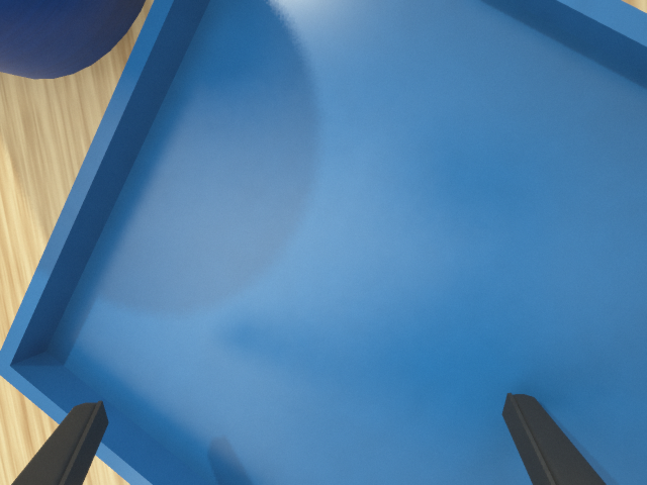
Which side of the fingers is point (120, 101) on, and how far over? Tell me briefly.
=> From here, 45 mm to the left.
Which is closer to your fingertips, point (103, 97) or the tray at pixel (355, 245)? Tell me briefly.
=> Should be the tray at pixel (355, 245).
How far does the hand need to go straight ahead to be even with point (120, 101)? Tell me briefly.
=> Roughly 45 mm ahead of the tips.
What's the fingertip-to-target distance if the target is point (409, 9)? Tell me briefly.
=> Around 94 mm to point (409, 9).
